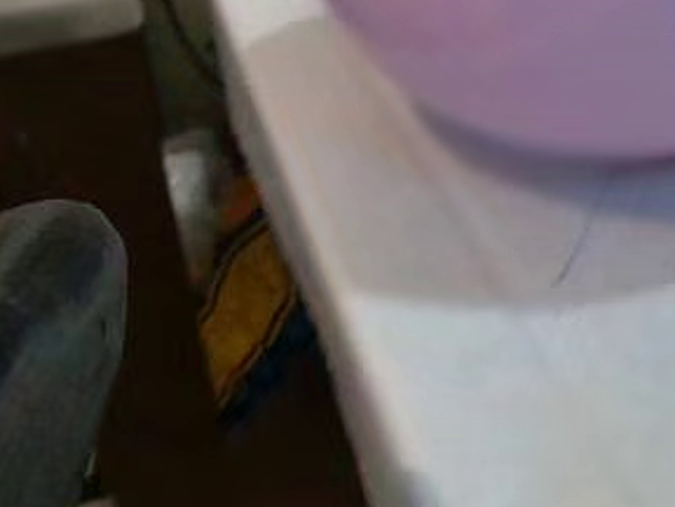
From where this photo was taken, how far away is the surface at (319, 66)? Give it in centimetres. 24.7 cm.
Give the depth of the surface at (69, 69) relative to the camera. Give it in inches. 12.5 in.
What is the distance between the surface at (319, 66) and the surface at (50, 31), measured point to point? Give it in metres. 0.109 m.
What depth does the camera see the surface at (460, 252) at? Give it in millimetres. 181 mm.
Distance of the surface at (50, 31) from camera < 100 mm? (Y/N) N.
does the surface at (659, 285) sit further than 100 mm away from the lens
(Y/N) Y.
